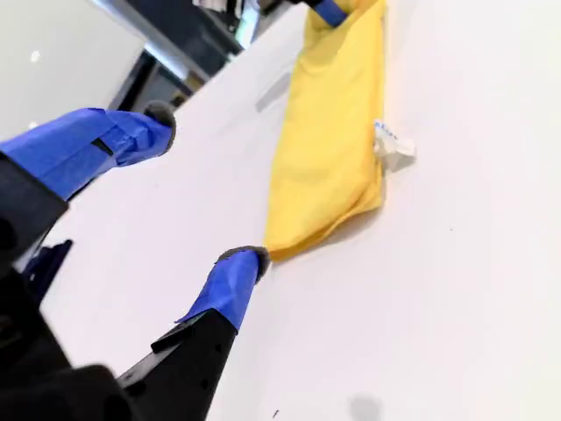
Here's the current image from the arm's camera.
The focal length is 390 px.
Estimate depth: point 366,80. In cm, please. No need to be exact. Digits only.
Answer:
33
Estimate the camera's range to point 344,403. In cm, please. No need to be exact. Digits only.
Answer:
22
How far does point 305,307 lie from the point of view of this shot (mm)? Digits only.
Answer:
274
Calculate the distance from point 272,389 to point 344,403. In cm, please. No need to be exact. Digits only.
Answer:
6
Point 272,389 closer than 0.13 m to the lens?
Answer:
No
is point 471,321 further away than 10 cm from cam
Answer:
Yes
